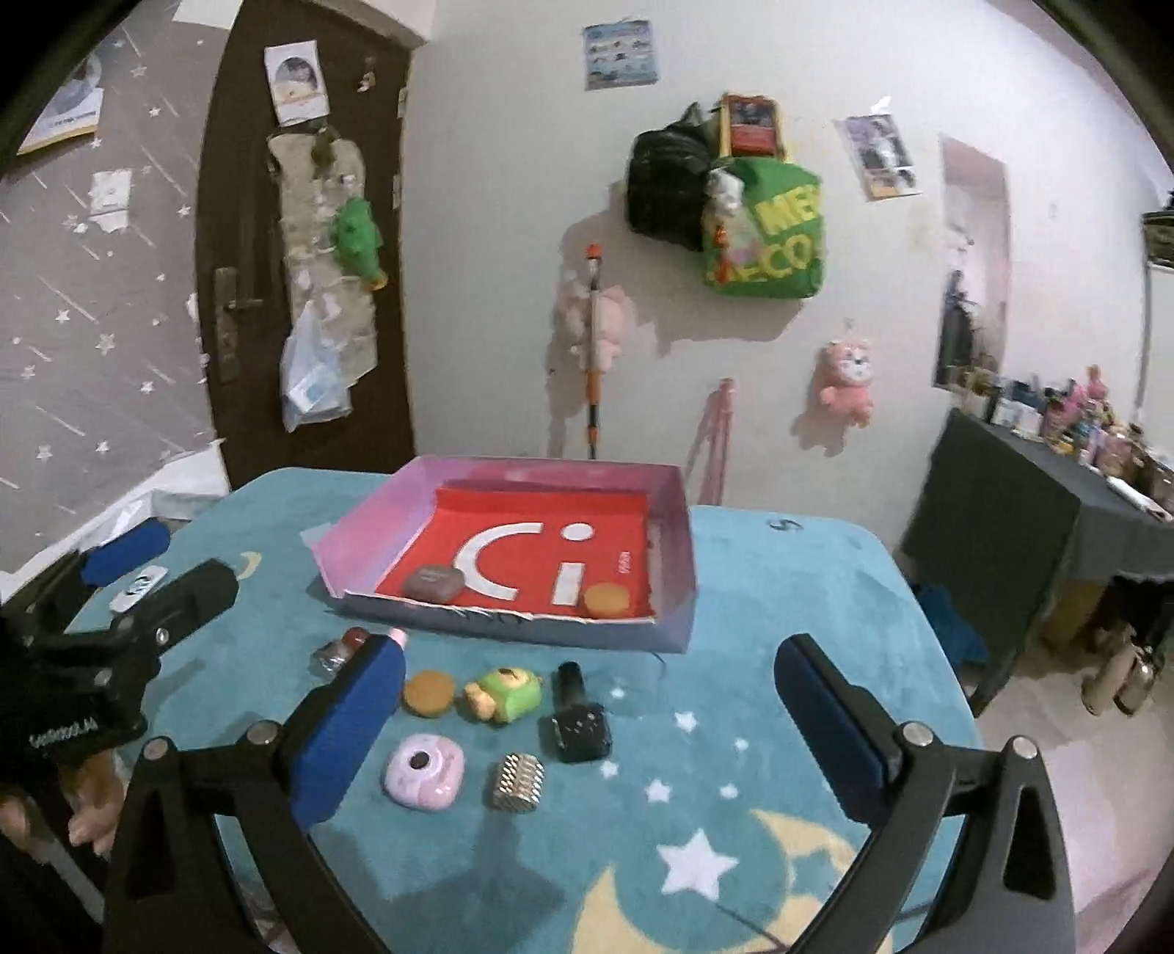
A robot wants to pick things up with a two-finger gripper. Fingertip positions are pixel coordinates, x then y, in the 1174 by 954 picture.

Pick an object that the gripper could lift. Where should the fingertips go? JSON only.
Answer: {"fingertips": [[380, 769], [482, 783]]}

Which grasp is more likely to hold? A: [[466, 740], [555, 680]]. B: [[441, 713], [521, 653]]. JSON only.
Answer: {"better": "A", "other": "slips"}

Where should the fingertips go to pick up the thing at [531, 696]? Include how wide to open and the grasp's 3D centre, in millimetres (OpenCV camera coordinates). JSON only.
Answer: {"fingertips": [[458, 708], [555, 700]], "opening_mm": 67, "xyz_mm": [-55, 131, 279]}

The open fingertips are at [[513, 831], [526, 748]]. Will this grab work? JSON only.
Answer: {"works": true}

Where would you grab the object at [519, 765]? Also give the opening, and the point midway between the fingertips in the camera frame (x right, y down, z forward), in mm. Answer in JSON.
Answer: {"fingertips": [[481, 784], [560, 790]], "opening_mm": 47, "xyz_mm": [-40, 163, 225]}

